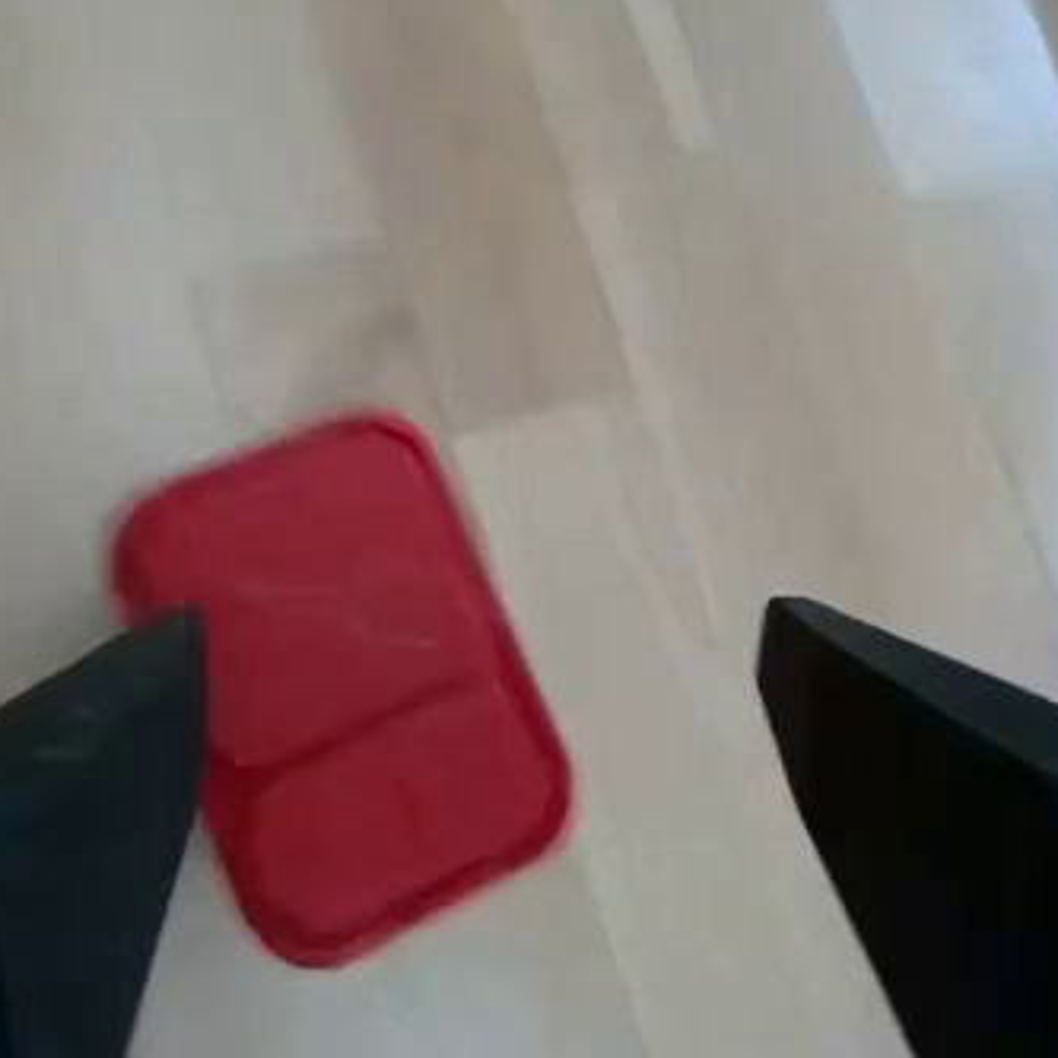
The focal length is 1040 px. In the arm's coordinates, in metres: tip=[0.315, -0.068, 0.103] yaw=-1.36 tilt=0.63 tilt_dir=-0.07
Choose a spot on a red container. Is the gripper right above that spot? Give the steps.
Red container: pixel (382, 760)
Where the gripper would land: (422, 677)
Error right in the image ≈ -0.005 m
Error up in the image ≈ -0.010 m
Image right, in the arm's axes = (cos(yaw), sin(yaw)) = (cos(-1.36), sin(-1.36)) = (0.209, -0.978)
Image up, in the arm's axes = (-sin(yaw), cos(yaw)) = (0.978, 0.209)
Move = error right × image right + error up × image up = -0.005 × (0.209, -0.978) + (-0.010) × (0.978, 0.209) = (-0.011, 0.003) m
New position = tip + move = (0.315, -0.068) + (-0.011, 0.003) = (0.304, -0.065) m
Length of the move = √((-0.011)² + 0.003²) = 0.011 m
Lined up (within 0.02 m)? 0.011 < 0.02, so yes
